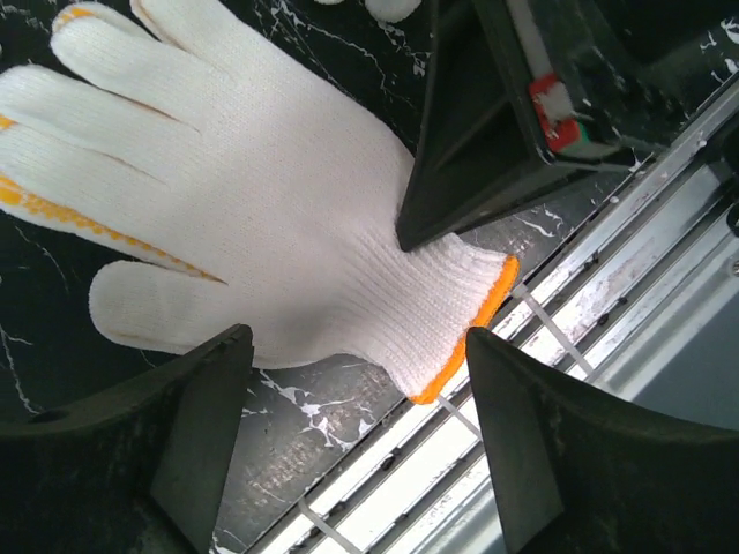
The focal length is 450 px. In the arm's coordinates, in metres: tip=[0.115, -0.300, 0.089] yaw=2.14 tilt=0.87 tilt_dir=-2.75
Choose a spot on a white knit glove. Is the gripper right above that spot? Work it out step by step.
White knit glove: at (206, 158)
Spot straight below the gripper: (333, 318)
Error right in the picture ≈ -0.057 m
Error up in the picture ≈ 0.073 m
Picture right, in the arm's axes = (cos(yaw), sin(yaw)) = (cos(2.14), sin(2.14)) = (-0.539, 0.842)
Picture up, in the arm's axes = (-sin(yaw), cos(yaw)) = (-0.842, -0.539)
Move = error right × picture right + error up × picture up = -0.057 × (-0.539, 0.842) + 0.073 × (-0.842, -0.539) = (-0.031, -0.087) m
Target = tip + move = (0.115, -0.300) + (-0.031, -0.087) = (0.084, -0.387) m
Length of the move = √((-0.031)² + (-0.087)²) = 0.092 m
Lined up (within 0.02 m)? 0.092 ≥ 0.02, so no
